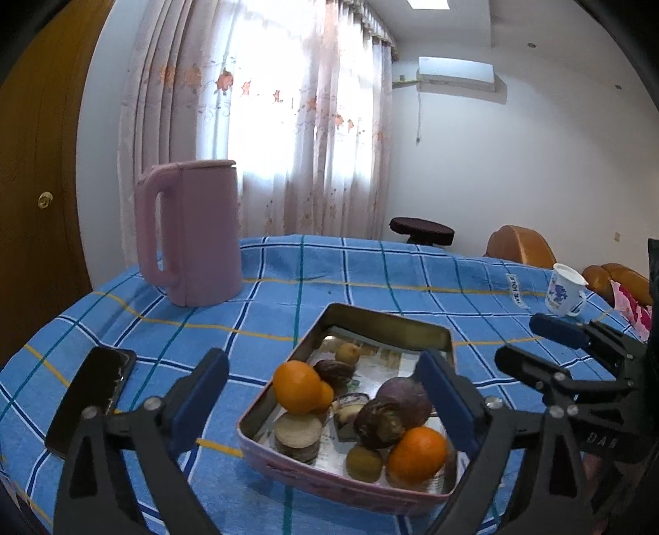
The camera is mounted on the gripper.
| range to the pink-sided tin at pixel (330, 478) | 111 mm. |
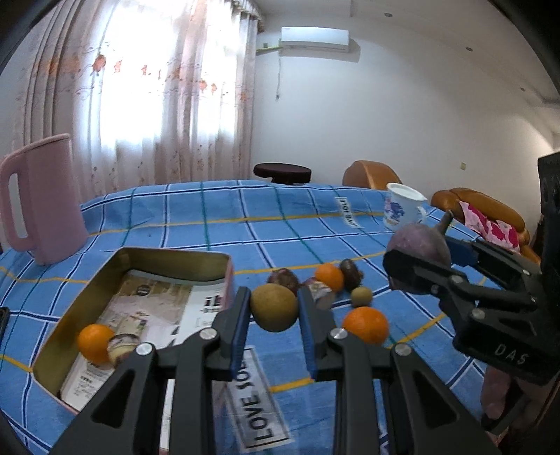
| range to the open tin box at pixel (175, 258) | 227 mm. |
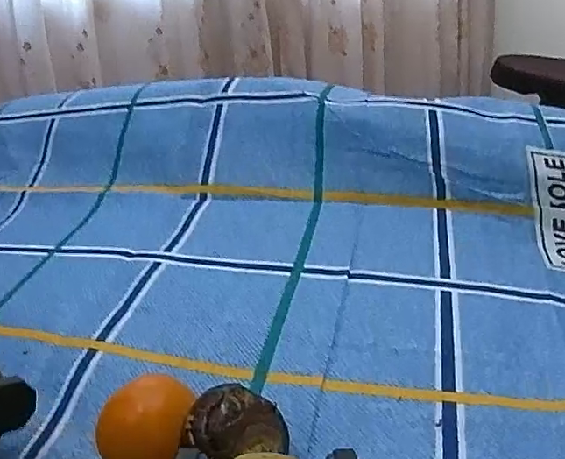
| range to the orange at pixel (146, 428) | 156 mm. |
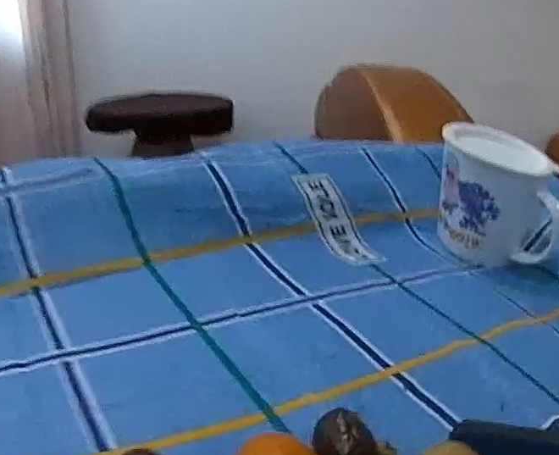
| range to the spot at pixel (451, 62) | 2417 mm. |
